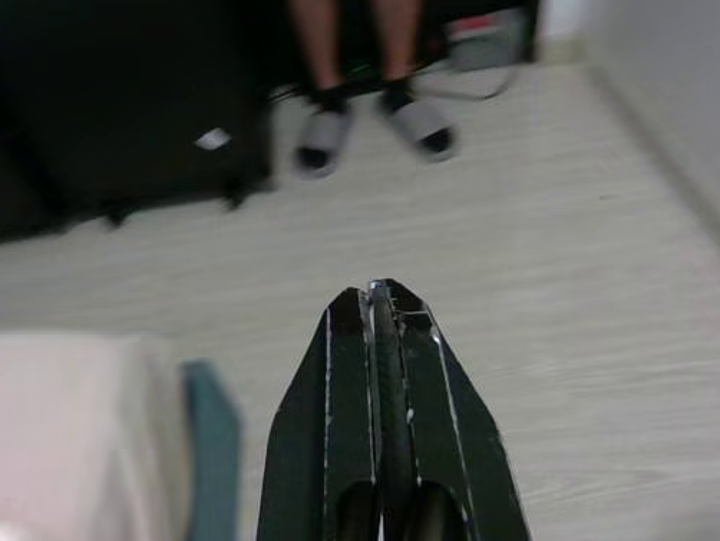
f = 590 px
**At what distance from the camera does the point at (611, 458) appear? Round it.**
35 in from the camera.

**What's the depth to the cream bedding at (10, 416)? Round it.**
About 21 in.

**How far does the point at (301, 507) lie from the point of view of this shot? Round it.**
Somewhere near 3 in.

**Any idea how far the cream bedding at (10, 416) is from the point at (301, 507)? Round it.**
That's roughly 23 in.

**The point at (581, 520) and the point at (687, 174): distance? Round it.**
Roughly 26 in.

